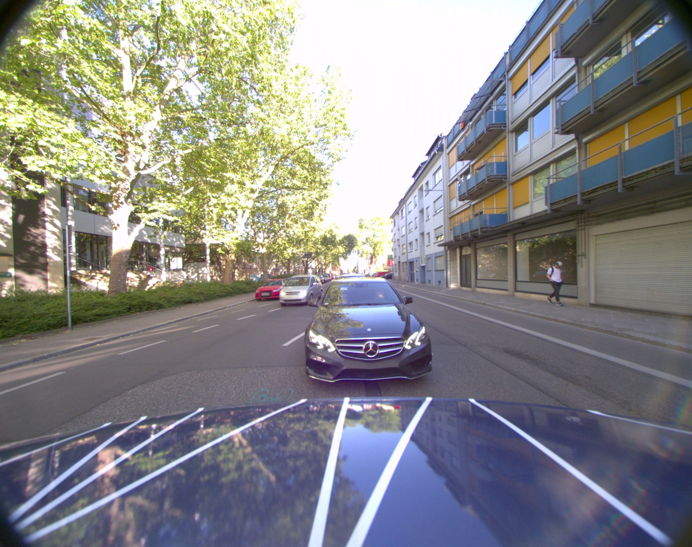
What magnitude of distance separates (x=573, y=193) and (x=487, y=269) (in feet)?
31.3

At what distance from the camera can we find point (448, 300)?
14217mm

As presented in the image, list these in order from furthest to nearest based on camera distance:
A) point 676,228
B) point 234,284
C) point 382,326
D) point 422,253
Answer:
point 422,253
point 234,284
point 676,228
point 382,326

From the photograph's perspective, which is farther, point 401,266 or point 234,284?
point 401,266

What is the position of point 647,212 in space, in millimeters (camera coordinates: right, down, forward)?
(8667, -1832, 7023)

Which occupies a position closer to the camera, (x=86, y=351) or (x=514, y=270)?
(x=86, y=351)

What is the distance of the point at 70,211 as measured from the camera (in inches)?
610

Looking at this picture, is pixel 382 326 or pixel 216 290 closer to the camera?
pixel 382 326

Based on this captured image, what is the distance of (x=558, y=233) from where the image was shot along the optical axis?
33.3 feet

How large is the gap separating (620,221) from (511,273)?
18.1 feet

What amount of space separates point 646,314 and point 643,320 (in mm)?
222

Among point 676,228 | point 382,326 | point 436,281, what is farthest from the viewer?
point 436,281

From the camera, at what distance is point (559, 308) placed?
371 inches

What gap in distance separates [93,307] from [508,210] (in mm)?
19042

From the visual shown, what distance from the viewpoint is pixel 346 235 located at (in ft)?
168

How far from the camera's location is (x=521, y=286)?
12.5 m

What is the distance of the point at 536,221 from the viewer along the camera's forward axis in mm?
10125

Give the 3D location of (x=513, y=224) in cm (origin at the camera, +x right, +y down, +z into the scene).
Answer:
(779, -244, 1141)

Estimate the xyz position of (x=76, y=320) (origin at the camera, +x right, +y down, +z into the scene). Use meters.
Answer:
(-8.58, 1.39, 7.69)

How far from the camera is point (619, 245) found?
7.89 meters

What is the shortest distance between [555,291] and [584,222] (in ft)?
8.87

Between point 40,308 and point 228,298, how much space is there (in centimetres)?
987

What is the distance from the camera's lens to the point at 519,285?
1257cm
